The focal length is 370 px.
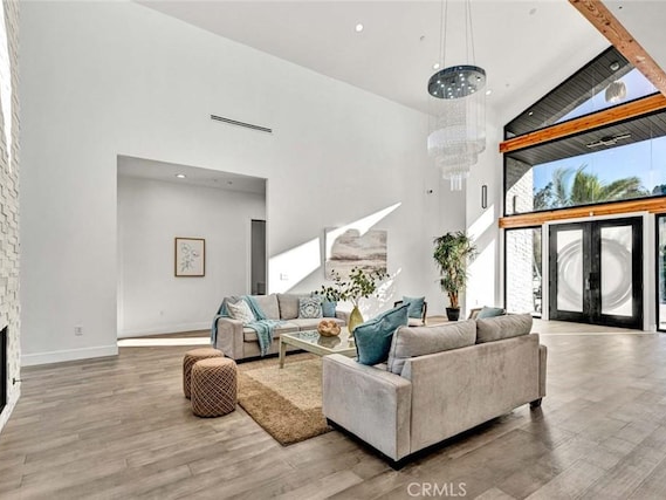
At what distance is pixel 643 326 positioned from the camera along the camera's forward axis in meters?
7.26

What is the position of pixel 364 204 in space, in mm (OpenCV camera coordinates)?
(682, -989, 7966)

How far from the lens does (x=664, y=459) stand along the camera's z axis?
249 centimetres

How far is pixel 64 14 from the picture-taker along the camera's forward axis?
4816 millimetres

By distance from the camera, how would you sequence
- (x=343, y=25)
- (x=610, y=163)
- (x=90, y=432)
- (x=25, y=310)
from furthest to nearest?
(x=610, y=163) > (x=343, y=25) > (x=25, y=310) > (x=90, y=432)

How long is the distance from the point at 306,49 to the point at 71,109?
386 cm

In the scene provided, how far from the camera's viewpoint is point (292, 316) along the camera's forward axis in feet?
19.3

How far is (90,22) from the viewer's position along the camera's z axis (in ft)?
16.4

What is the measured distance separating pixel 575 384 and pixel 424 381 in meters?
2.65

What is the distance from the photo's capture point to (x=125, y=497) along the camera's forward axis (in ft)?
6.66

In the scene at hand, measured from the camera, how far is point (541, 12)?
6270mm

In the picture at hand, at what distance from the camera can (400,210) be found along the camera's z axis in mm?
8615

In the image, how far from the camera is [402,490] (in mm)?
2119

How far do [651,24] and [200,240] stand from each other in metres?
6.60

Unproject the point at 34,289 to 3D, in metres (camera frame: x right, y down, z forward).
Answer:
(-3.82, 0.51, 4.63)

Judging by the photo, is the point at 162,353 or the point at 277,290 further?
the point at 277,290

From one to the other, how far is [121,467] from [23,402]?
73.1 inches

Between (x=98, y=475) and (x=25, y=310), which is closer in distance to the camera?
(x=98, y=475)

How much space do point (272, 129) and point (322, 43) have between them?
1710 mm

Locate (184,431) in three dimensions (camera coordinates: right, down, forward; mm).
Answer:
(-1154, 1408, 2832)

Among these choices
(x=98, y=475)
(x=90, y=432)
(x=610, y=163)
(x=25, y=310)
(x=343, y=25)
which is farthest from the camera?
(x=610, y=163)

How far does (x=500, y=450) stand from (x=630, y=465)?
0.78 m
